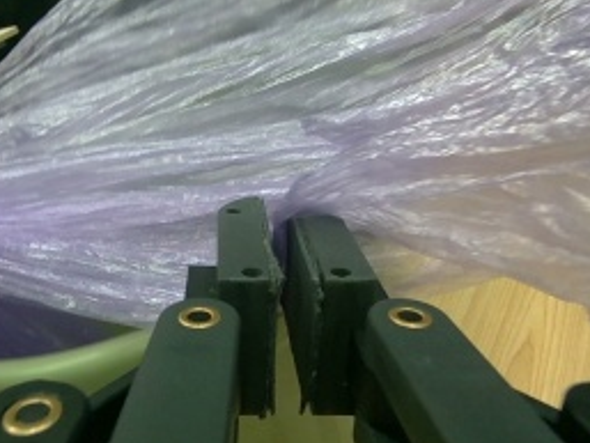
Between point (338, 372) and point (435, 235), the nearer to the camera turns out to be point (338, 372).
By my estimate, point (464, 187) is 11.2 centimeters from the camera.
distance from point (315, 363) to point (338, 372) is roughly 0.4 centimeters
The depth at point (315, 363) is 8.5 centimeters.
Point (347, 368) appears at a camera distance of 8.3 centimeters.
Looking through the camera, point (490, 184) is about 11.3 centimeters away.
The range from the camera to point (586, 219) is 11.4 centimeters.
